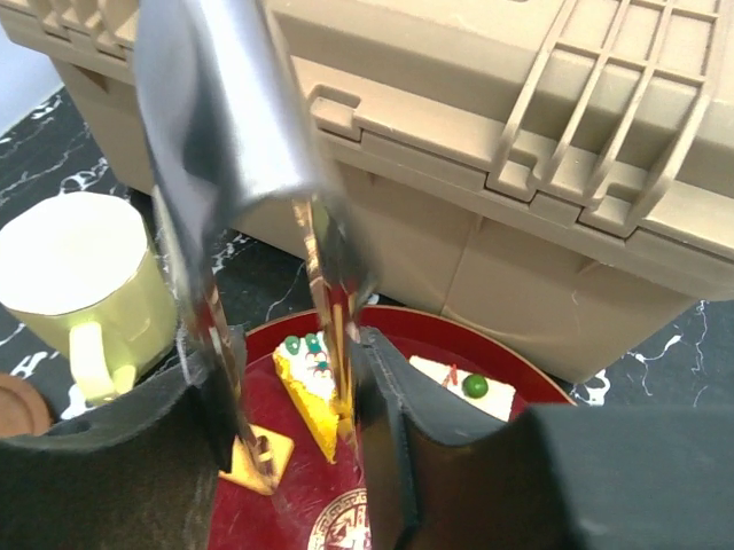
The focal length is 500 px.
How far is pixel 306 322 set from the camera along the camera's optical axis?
338mm

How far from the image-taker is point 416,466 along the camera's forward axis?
67 mm

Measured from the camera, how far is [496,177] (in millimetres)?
207

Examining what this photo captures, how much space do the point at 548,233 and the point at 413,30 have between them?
0.332ft

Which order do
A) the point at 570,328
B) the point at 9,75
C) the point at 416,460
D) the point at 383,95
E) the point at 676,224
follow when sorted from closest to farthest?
1. the point at 416,460
2. the point at 676,224
3. the point at 383,95
4. the point at 570,328
5. the point at 9,75

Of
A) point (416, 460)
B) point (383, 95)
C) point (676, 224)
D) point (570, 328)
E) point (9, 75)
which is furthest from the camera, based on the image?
point (9, 75)

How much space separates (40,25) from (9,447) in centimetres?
30.9

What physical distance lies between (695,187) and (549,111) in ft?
0.20

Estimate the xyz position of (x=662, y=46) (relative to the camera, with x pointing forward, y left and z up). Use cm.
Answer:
(19.8, -11.1, 8.7)

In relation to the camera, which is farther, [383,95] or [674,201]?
[383,95]

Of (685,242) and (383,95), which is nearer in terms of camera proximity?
(685,242)

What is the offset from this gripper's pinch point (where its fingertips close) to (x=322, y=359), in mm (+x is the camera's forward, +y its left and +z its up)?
(153, 6, -32)

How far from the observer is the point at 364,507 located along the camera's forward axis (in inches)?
11.52

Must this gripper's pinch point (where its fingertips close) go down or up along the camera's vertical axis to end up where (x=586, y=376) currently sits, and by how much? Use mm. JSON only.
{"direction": "down", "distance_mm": 46}

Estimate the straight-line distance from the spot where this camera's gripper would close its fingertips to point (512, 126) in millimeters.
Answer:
112

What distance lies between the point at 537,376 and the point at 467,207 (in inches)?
5.94

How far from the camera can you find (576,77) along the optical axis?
0.19 metres

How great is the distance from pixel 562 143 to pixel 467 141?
1.47 inches

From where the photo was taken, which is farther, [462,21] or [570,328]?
[570,328]

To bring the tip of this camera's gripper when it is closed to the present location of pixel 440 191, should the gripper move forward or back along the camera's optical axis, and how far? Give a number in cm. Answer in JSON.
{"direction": "forward", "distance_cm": 8.0}

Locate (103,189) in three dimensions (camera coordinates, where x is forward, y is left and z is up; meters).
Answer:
(0.425, 0.235, 0.076)

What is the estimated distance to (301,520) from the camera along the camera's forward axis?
0.28 m

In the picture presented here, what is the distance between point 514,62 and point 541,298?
13.8 cm

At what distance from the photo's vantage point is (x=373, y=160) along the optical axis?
23.2cm

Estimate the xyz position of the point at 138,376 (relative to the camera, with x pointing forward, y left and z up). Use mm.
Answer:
(313, 150, -67)

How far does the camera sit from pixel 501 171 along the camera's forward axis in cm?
20.5

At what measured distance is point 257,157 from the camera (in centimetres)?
7.7
